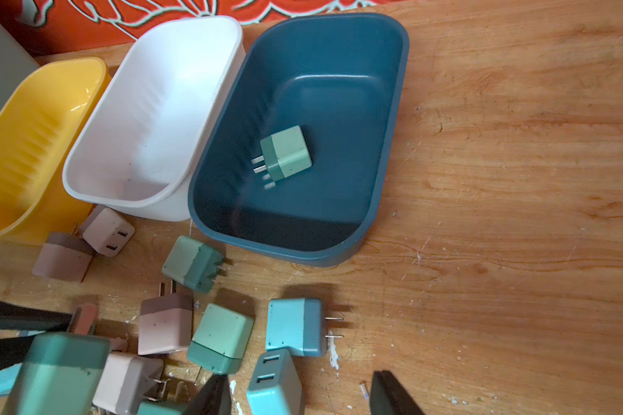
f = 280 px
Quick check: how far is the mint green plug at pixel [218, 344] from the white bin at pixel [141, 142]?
Just about 29.2 centimetres.
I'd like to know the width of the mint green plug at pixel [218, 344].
Something like 4.5 centimetres.
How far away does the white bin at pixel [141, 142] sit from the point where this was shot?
Estimated at 38.2 centimetres.
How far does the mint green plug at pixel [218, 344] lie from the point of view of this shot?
22.9 centimetres, roughly.
